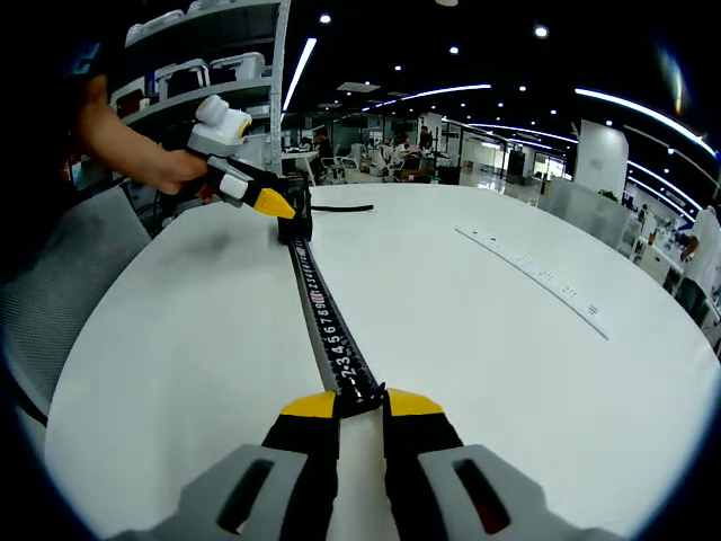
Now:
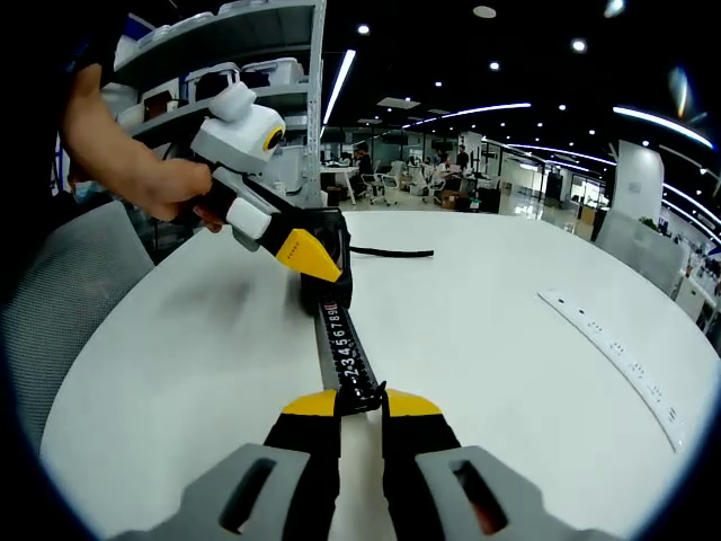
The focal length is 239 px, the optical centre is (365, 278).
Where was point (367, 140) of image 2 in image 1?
[327, 124]
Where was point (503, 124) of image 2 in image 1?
[463, 105]
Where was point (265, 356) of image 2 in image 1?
[256, 268]
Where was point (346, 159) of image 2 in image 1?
[306, 144]
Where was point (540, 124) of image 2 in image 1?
[500, 104]
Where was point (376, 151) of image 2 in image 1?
[336, 135]
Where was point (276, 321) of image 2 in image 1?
[261, 252]
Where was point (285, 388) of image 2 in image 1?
[270, 279]
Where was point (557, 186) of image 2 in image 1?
[519, 163]
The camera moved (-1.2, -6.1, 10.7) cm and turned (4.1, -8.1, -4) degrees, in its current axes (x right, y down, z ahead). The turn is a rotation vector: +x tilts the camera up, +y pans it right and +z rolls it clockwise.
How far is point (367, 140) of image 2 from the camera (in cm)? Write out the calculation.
Match in image 1: (327, 124)
Lens distortion: too large to triangulate
Estimated depth: about 530.5 cm
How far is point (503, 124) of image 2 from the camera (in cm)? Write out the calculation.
Match in image 1: (463, 105)
Lens distortion: too large to triangulate
Estimated depth: about 444.2 cm
